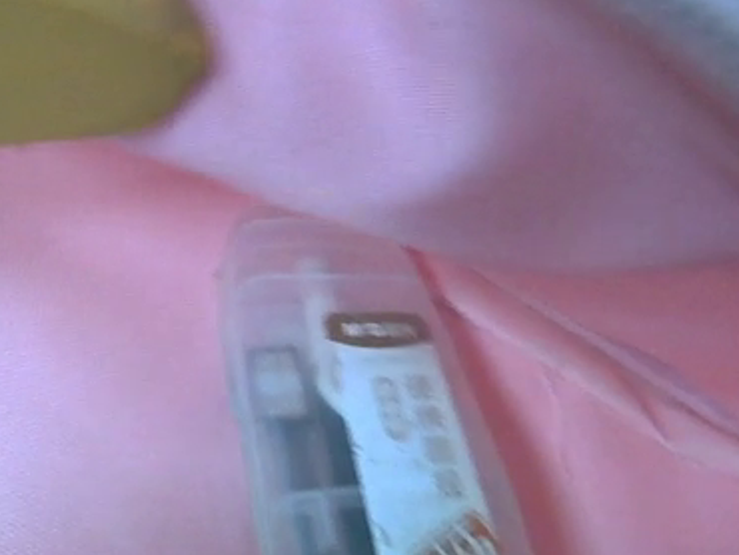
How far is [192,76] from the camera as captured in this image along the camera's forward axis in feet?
0.282

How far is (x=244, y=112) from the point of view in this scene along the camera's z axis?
0.090m

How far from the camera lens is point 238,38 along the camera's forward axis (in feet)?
0.276

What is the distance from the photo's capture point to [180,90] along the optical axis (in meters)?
0.088

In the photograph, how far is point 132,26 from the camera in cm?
7.5
